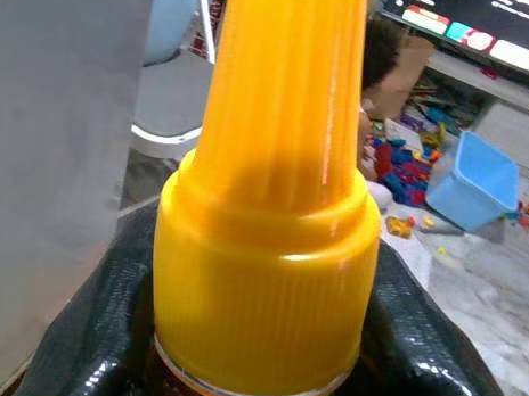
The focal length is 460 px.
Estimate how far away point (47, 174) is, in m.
0.48
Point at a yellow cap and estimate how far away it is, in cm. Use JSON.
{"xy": [269, 225], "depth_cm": 5.6}
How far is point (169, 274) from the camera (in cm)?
6.1
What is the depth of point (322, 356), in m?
0.06
